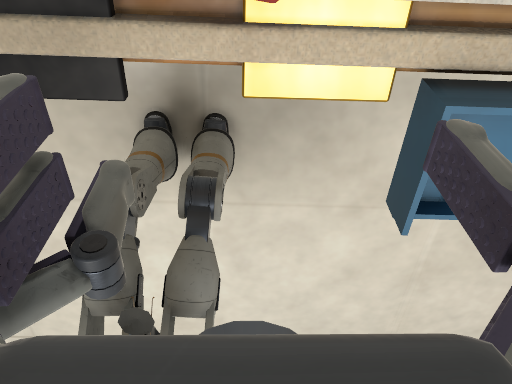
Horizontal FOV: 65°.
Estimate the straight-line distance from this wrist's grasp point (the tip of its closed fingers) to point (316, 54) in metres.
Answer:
0.22

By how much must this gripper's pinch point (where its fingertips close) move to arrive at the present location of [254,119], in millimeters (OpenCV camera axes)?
(-1, -194, 1040)

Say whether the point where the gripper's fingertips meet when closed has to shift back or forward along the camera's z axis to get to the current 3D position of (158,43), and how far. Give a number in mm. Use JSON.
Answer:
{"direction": "forward", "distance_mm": 183}

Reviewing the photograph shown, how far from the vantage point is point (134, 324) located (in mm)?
26

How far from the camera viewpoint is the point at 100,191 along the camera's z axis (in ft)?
0.51

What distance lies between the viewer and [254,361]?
22mm

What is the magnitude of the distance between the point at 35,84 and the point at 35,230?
0.04m

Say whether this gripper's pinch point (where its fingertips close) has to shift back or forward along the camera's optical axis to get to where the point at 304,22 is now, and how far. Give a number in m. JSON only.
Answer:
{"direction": "forward", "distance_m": 0.183}

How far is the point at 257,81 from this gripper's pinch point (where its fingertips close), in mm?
225

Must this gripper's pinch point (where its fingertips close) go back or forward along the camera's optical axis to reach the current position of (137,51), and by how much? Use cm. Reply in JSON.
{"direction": "forward", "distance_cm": 18.7}

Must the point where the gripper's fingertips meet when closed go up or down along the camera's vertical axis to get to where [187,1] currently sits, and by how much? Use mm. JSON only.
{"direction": "up", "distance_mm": 132}

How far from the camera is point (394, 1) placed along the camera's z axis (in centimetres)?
30.6

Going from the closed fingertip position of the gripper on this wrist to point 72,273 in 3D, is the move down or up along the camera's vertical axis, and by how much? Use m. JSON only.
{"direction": "down", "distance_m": 0.042}

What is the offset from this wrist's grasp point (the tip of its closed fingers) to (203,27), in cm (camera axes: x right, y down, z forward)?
(-3.7, -10.9, 17.7)

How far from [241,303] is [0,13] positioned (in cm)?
150.4

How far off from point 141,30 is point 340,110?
91.5cm

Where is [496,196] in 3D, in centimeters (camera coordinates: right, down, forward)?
(5.9, 0.1, 9.9)

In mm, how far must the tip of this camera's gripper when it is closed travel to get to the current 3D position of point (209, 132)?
1005

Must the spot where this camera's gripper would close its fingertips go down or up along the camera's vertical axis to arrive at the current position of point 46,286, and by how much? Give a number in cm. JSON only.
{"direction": "down", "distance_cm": 4.5}

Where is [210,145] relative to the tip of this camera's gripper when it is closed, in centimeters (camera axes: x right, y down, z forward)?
(-11.6, -10.6, 93.1)
